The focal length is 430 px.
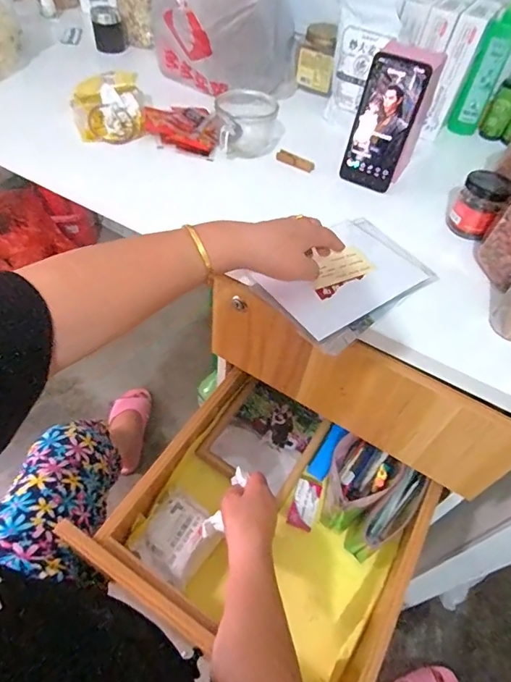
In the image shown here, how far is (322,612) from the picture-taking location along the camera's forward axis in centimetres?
57.0

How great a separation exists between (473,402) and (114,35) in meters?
0.95

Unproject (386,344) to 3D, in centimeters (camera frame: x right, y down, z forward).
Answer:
(14.1, 0.4, 46.8)

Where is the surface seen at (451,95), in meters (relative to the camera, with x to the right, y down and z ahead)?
(0.322, -0.403, 0.715)

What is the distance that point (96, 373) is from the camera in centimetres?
121.1

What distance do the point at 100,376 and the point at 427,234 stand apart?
943mm

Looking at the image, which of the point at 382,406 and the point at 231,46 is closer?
the point at 382,406

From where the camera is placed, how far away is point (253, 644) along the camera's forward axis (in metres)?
0.40

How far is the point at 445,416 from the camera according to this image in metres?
0.47

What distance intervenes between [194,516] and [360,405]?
27.4 centimetres

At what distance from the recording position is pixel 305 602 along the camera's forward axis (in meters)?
0.58

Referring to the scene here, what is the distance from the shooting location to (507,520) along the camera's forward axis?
507mm

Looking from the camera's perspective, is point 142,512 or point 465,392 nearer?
point 465,392

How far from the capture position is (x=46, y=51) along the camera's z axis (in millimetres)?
890

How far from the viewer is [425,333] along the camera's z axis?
47.0cm

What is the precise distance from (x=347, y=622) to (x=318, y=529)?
0.12 m

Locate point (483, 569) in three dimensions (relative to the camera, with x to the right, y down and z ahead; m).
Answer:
(0.305, 0.306, 0.583)

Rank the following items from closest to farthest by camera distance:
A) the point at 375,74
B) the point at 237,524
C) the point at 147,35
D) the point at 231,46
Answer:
the point at 237,524 < the point at 375,74 < the point at 231,46 < the point at 147,35

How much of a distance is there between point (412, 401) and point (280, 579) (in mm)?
309

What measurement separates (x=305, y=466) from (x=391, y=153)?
0.48 metres

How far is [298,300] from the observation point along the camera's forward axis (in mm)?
484

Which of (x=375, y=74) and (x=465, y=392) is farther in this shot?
(x=375, y=74)

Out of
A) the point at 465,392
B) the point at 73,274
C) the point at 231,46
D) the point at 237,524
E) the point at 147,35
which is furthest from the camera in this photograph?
the point at 147,35
